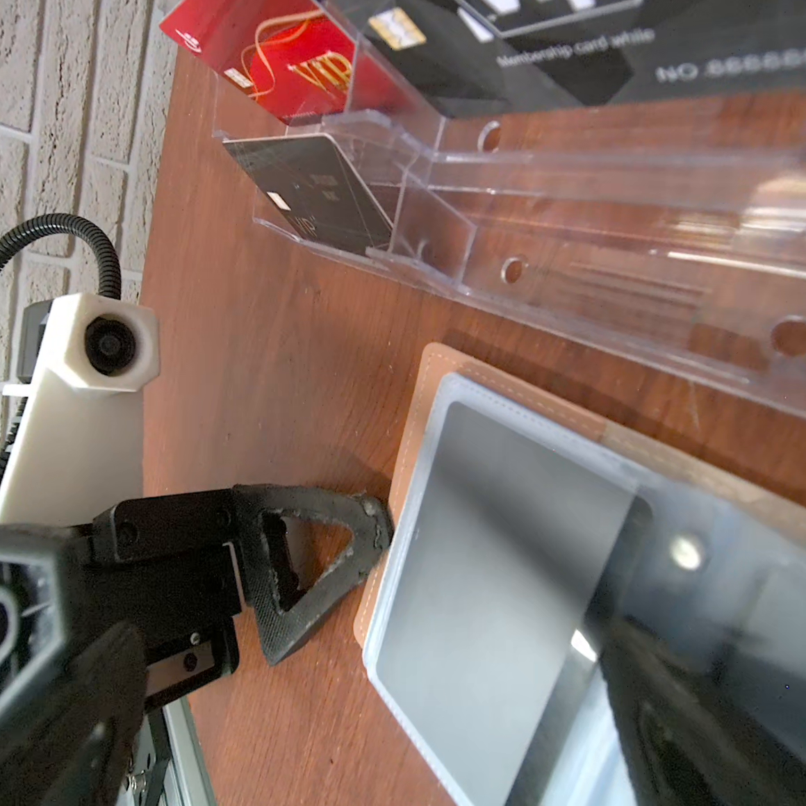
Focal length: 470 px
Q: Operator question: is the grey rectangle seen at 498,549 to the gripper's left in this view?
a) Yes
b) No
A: b
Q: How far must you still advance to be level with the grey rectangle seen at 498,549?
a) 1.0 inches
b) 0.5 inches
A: a
